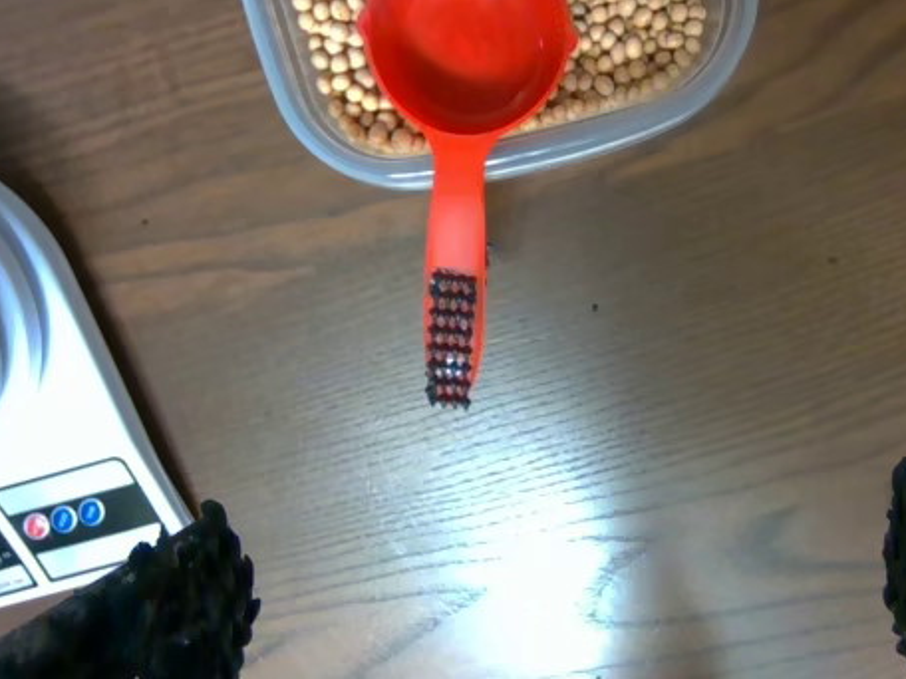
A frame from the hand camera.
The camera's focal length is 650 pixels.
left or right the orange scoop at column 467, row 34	left
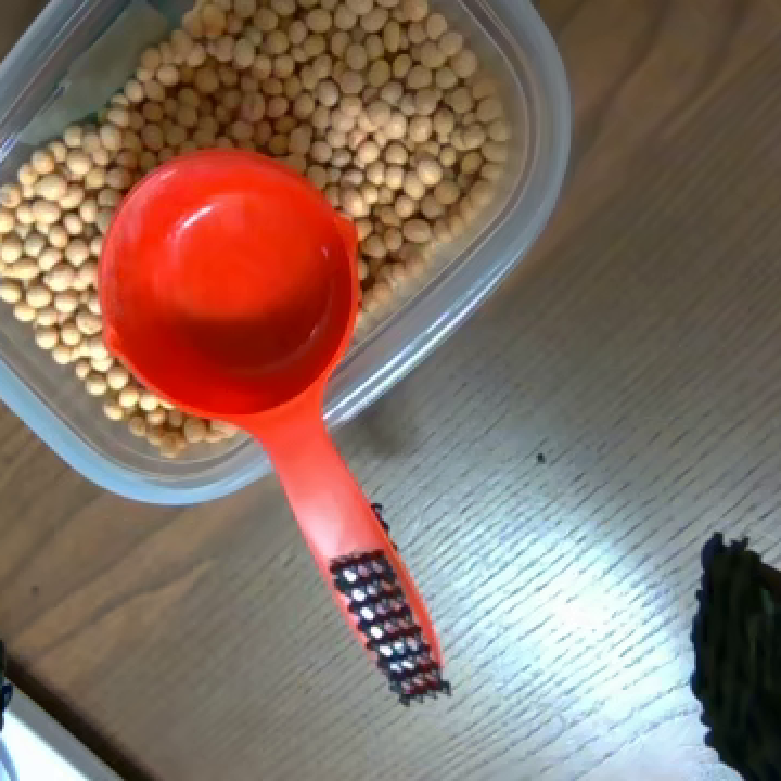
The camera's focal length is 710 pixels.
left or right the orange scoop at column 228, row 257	left
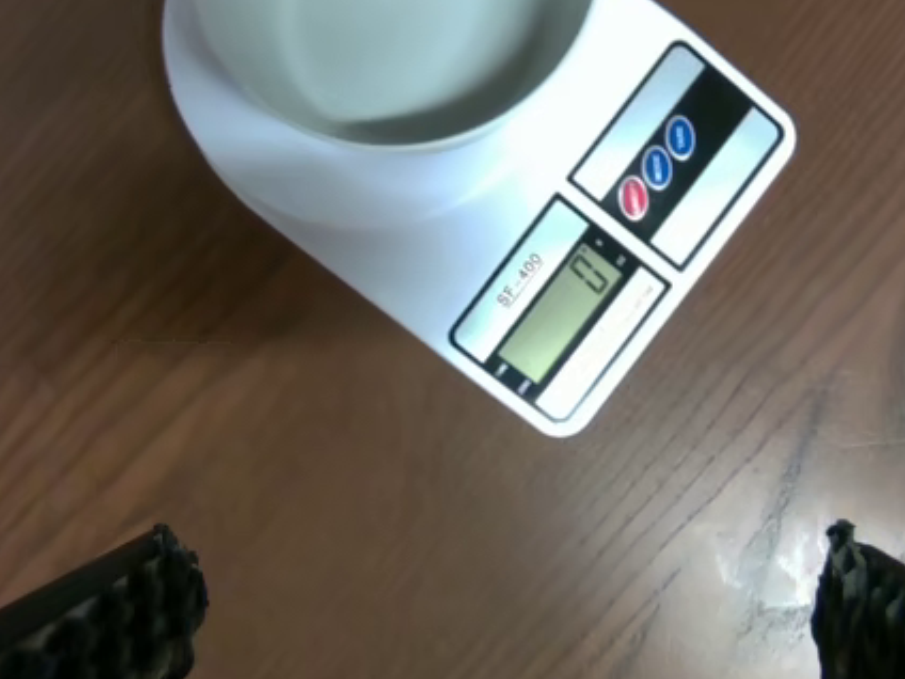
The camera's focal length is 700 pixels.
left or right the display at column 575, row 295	right
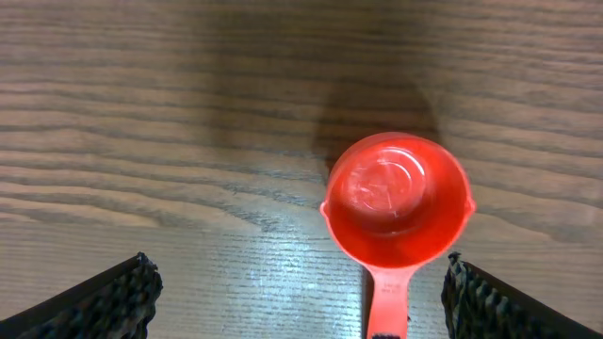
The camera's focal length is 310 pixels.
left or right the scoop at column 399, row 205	right
